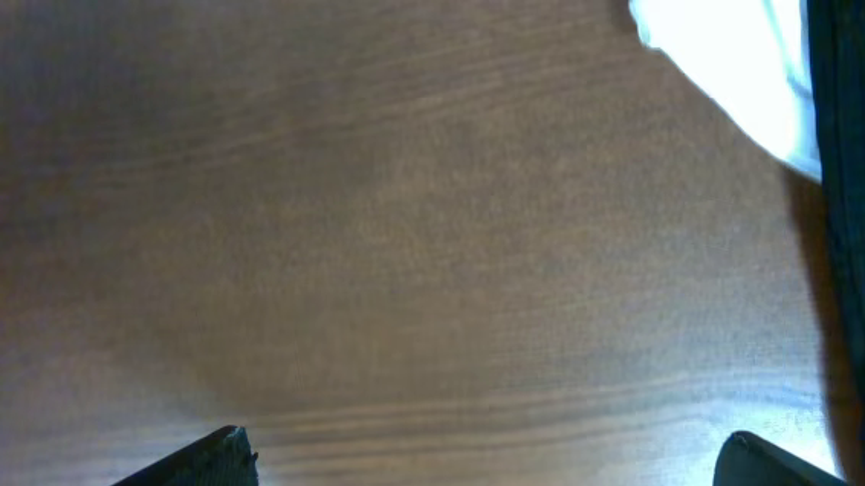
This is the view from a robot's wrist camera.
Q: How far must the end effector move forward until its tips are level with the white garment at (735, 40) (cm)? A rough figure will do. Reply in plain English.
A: About 18 centimeters.
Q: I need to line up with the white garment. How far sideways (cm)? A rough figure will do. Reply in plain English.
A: My estimate is 12 centimeters right.
